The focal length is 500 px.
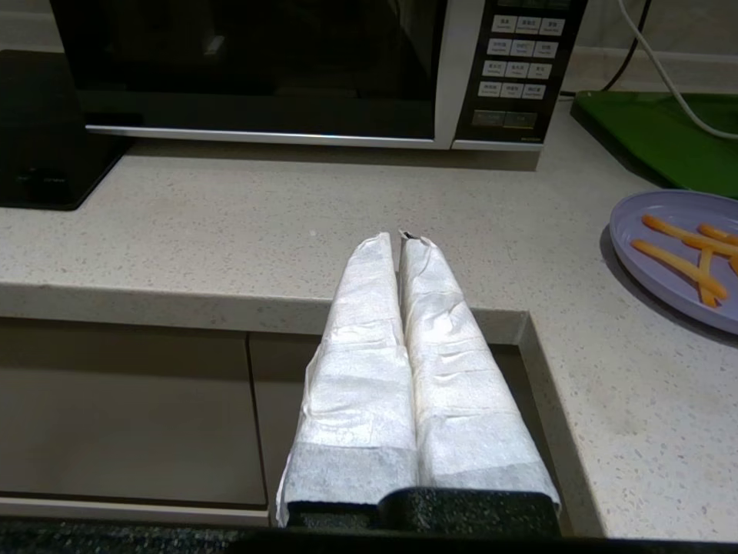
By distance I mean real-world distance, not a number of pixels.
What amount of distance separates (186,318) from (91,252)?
3.89 inches

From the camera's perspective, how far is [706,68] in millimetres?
839

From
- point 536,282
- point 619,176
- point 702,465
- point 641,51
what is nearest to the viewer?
point 702,465

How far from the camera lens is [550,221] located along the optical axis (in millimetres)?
474

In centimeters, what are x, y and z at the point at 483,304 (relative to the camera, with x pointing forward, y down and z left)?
(38.2, 2.1, -8.6)

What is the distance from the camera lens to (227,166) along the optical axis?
0.51 m

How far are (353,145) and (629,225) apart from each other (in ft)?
0.93

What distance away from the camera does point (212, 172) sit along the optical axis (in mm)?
500

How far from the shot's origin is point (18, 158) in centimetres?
49.2

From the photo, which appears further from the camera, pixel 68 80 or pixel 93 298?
pixel 68 80

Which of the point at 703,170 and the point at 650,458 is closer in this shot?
the point at 650,458

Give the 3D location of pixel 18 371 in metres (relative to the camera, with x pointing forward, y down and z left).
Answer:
(0.455, 0.090, 0.337)

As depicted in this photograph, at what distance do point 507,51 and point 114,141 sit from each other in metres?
0.42

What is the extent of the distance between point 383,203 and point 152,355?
25.7 centimetres

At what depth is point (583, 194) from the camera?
515 mm

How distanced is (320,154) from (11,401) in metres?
0.41

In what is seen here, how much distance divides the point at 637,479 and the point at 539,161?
0.38 meters

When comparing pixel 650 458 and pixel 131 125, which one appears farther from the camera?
pixel 131 125

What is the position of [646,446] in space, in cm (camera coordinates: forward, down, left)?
(30.1, 10.2, -16.6)

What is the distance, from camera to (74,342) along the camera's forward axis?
0.43 metres

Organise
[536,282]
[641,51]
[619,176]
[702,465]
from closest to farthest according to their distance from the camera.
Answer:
[702,465] < [536,282] < [619,176] < [641,51]

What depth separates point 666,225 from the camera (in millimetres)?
478

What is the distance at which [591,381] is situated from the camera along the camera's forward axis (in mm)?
336
